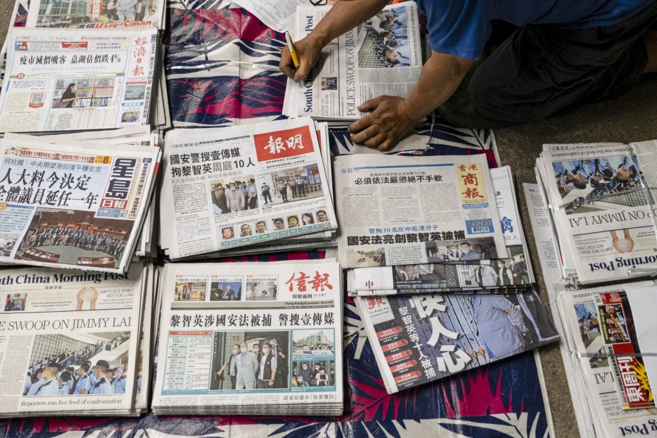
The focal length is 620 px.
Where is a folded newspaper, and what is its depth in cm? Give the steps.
Location: (449, 332)
Edge pixels: (370, 342), (551, 323)
Size in pixels = √((551 - 370)² + (342 - 323)²) = 182 px
Physical size ≈ 35.0 cm
Distance from the camera = focal length · physical size / size in pixels = 620 · 35.0 / 182 = 119.2 cm
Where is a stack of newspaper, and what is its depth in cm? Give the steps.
Location: (429, 226)
Edge pixels: (336, 208), (525, 245)
Size in pixels = √((525 - 336)² + (245 - 208)²) = 193 px
Physical size ≈ 39.1 cm
Distance from the camera = focal length · physical size / size in pixels = 620 · 39.1 / 193 = 125.6 cm
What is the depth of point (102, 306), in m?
1.193
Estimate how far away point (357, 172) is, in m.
1.303
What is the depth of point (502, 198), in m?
1.293
